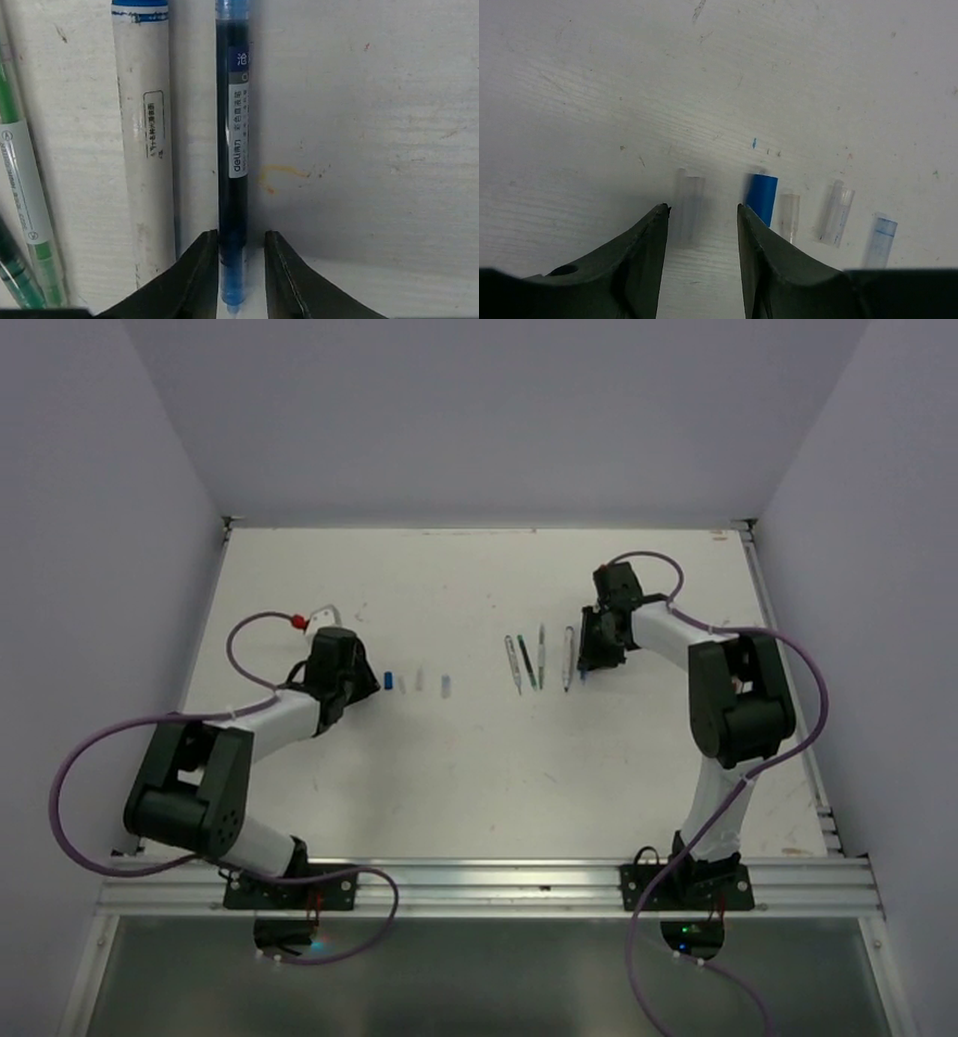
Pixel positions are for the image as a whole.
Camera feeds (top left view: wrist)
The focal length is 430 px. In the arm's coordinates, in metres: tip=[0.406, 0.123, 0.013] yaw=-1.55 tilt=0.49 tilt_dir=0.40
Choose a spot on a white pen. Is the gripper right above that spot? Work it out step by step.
White pen: pixel (145, 118)
Going straight down, the gripper lands at: (240, 219)
Gap right in the image: about -0.025 m
Gap up in the image: about 0.040 m
Image right, in the arm's axes = (cos(yaw), sin(yaw)) = (cos(-1.55), sin(-1.55)) = (0.021, -1.000)
Image up, in the arm's axes = (-sin(yaw), cos(yaw)) = (1.000, 0.021)
Move = gap right * image right + gap up * image up = -0.025 * (0.021, -1.000) + 0.040 * (1.000, 0.021) = (0.039, 0.026) m
Goal = tip + move = (0.406, 0.123) + (0.039, 0.026) = (0.445, 0.149) m
Length of the move = sqrt(0.039^2 + 0.026^2) = 0.047 m
Lined up (within 0.02 m)? 0.047 >= 0.02, so no
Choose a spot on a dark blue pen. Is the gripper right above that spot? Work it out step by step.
Dark blue pen: pixel (234, 108)
Going straight down, the gripper lands at: (240, 219)
Gap right in the image: about 0.000 m
Gap up in the image: about 0.042 m
Image right, in the arm's axes = (cos(yaw), sin(yaw)) = (cos(-1.55), sin(-1.55)) = (0.021, -1.000)
Image up, in the arm's axes = (-sin(yaw), cos(yaw)) = (1.000, 0.021)
Move = gap right * image right + gap up * image up = 0.000 * (0.021, -1.000) + 0.042 * (1.000, 0.021) = (0.042, 0.001) m
Goal = tip + move = (0.406, 0.123) + (0.042, 0.001) = (0.448, 0.124) m
Length of the move = sqrt(0.042^2 + 0.001^2) = 0.042 m
Lined up (within 0.02 m)? 0.042 >= 0.02, so no
